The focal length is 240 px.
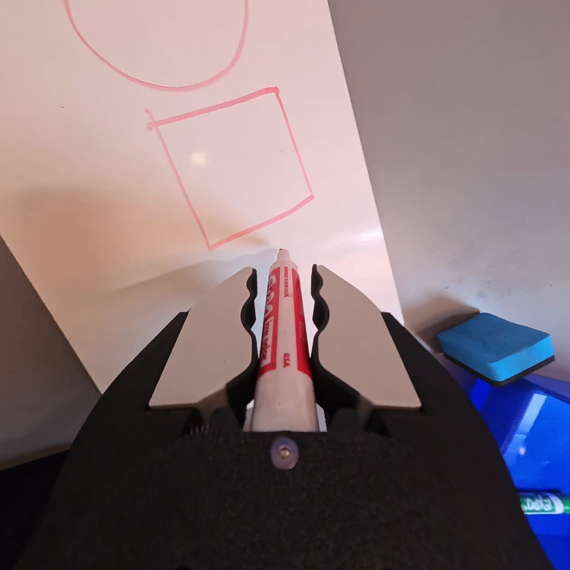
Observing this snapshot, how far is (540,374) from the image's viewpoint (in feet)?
0.761

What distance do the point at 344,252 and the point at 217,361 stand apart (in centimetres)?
13.1

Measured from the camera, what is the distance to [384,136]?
165 mm

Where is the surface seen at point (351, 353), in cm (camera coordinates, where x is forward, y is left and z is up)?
(7.6, -2.1, -2.2)

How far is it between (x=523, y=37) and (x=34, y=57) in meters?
0.305

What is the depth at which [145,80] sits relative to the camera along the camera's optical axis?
13.8cm

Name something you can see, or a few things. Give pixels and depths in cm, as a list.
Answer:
- blue eraser (495, 347): 16.7 cm
- whiteboard (92, 185): 14.5 cm
- marker (285, 333): 8.4 cm
- square (234, 172): 15.5 cm

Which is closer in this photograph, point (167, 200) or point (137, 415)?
point (137, 415)

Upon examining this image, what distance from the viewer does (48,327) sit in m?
0.158

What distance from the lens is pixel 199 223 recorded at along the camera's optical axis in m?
0.158

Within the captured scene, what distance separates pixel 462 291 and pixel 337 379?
188 millimetres

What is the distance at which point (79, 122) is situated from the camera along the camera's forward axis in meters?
0.137

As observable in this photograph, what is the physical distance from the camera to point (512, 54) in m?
0.166

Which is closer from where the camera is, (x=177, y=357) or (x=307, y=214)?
(x=177, y=357)

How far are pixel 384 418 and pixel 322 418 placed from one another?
0.170m

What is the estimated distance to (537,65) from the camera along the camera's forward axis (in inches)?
6.69

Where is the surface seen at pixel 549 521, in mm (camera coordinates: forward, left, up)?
(275, -304, -272)

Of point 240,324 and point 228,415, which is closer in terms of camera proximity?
point 228,415
